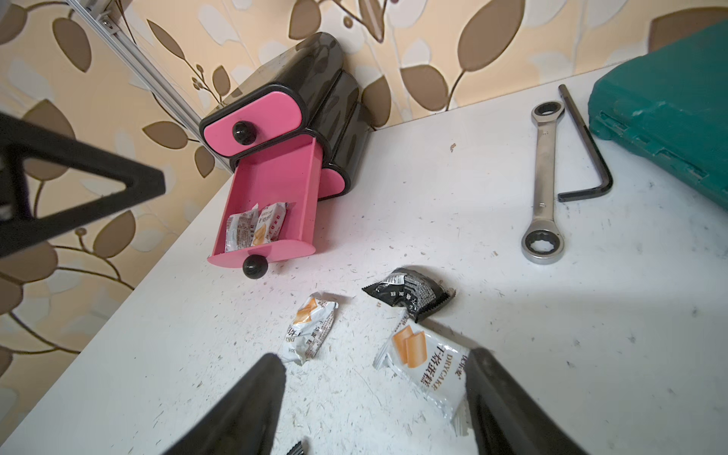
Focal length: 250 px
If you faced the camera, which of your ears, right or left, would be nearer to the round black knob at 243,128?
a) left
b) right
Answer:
b) right
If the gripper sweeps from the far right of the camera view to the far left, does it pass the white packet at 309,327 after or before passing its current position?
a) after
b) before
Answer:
a) after
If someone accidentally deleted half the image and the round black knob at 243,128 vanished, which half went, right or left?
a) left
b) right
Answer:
a) left
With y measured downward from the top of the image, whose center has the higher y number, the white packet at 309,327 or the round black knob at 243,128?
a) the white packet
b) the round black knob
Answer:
a) the white packet
